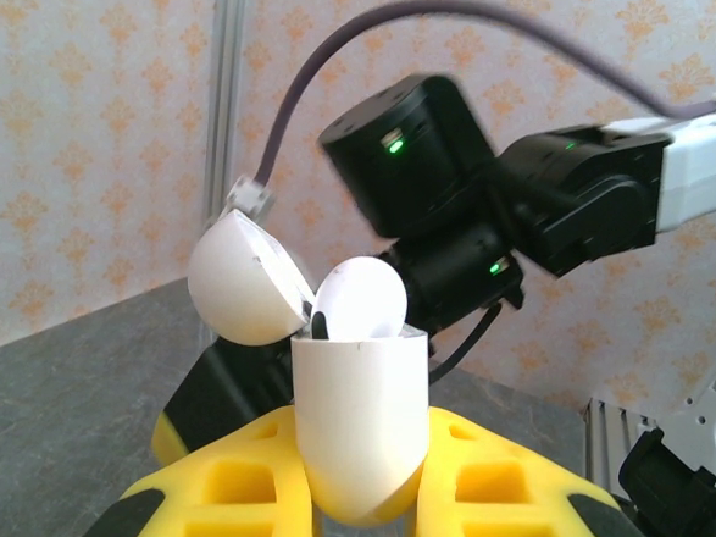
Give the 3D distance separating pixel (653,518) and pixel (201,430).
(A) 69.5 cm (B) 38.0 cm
(B) 38.0 cm
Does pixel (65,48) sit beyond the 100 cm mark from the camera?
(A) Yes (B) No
(B) No
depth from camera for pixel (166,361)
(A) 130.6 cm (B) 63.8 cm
(B) 63.8 cm
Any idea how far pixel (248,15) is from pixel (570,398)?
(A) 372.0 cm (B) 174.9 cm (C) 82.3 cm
(C) 82.3 cm
